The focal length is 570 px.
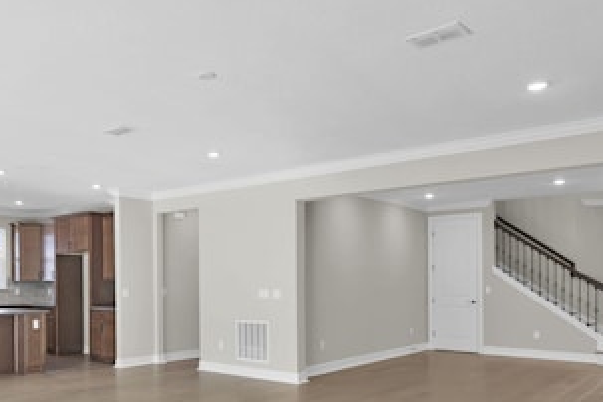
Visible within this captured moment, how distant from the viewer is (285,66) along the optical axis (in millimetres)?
3783

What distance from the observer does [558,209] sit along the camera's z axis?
36.9 feet

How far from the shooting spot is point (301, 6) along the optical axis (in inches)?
119

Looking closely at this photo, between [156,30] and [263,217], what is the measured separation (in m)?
4.56

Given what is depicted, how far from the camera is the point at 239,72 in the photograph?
3818mm

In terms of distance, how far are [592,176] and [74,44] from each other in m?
7.52

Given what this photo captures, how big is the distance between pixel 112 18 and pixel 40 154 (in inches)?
131

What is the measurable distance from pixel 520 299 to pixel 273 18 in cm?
818

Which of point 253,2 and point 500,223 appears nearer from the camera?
point 253,2

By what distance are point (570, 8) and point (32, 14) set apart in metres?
2.71

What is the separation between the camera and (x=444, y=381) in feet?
24.2

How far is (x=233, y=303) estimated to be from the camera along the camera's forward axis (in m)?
7.71

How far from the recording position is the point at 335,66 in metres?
3.85

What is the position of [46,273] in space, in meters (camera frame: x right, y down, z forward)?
(-4.90, 1.37, 10.05)

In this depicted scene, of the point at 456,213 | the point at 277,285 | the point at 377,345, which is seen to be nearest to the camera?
the point at 277,285

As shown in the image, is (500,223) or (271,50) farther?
(500,223)

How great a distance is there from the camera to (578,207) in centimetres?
1111

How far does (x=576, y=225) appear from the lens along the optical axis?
11.1 meters

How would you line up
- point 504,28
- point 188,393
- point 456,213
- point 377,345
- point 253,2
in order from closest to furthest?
1. point 253,2
2. point 504,28
3. point 188,393
4. point 377,345
5. point 456,213

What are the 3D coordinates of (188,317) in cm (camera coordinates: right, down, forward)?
(-197, 200, 935)

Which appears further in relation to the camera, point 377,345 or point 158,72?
point 377,345

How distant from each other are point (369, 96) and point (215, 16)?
174 centimetres

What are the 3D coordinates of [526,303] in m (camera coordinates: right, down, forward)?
(3.49, 1.72, 9.94)
